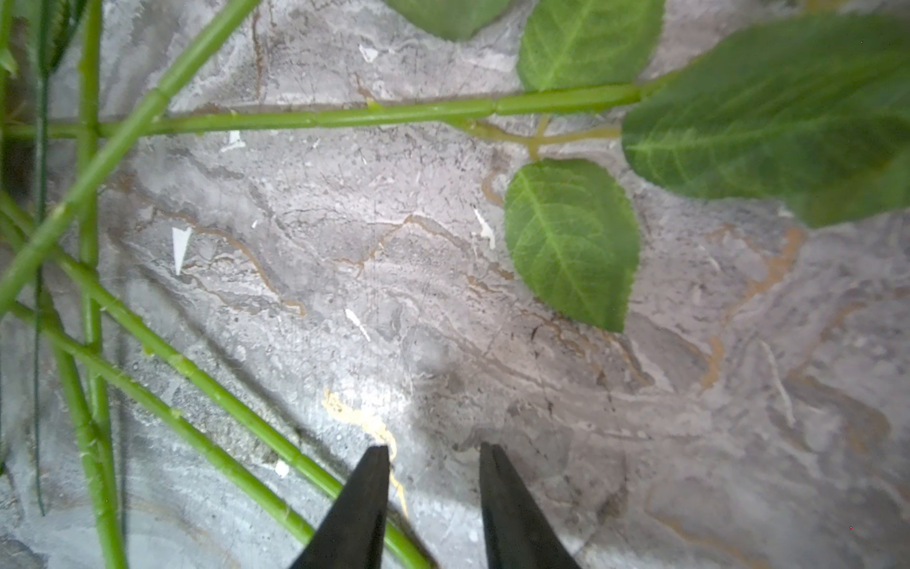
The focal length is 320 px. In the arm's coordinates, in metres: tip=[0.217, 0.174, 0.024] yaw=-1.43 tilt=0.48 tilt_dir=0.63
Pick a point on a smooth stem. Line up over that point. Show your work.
Smooth stem: pixel (83, 277)
Going straight down, the gripper lands at: (451, 433)
Error right in the picture: about -0.140 m
Error up in the picture: about 0.050 m
Picture right, in the arm's axes = (cos(yaw), sin(yaw)) = (cos(-1.43), sin(-1.43)) = (0.140, -0.990)
Picture up, in the arm's axes = (-sin(yaw), cos(yaw)) = (0.990, 0.140)
Move = error right * picture right + error up * picture up = -0.140 * (0.140, -0.990) + 0.050 * (0.990, 0.140) = (0.030, 0.146) m
Target = tip + move = (0.217, 0.174) + (0.030, 0.146) = (0.247, 0.320) m
Distance to move = sqrt(0.030^2 + 0.146^2) = 0.149 m
Lined up already (within 0.02 m)? 0.149 >= 0.02, so no
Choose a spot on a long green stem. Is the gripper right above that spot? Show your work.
Long green stem: pixel (589, 99)
Going straight down, the gripper lands at: (451, 433)
Error right in the picture: about 0.040 m
Error up in the picture: about 0.097 m
Picture right, in the arm's axes = (cos(yaw), sin(yaw)) = (cos(-1.43), sin(-1.43)) = (0.140, -0.990)
Picture up, in the arm's axes = (-sin(yaw), cos(yaw)) = (0.990, 0.140)
Move = error right * picture right + error up * picture up = 0.040 * (0.140, -0.990) + 0.097 * (0.990, 0.140) = (0.102, -0.026) m
Target = tip + move = (0.217, 0.174) + (0.102, -0.026) = (0.319, 0.148) m
Distance to move = sqrt(0.102^2 + (-0.026)^2) = 0.105 m
Lined up (within 0.02 m)? 0.105 >= 0.02, so no
